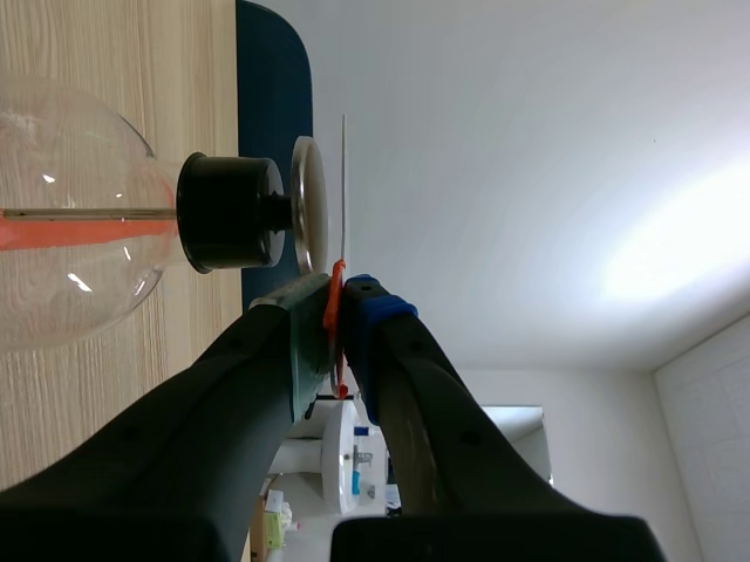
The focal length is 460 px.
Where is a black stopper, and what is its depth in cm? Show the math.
Position in the image: (232, 204)
Endpoints: (233, 157), (233, 267)
Size in the image = 267 - 157 = 110 px
True size ≈ 3.5 cm
Depth = focal length × true size / size in the image = 460 × 3.5 / 110 = 14.6 cm
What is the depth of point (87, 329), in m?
0.152
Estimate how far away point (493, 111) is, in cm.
111.0
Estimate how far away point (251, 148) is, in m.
0.585
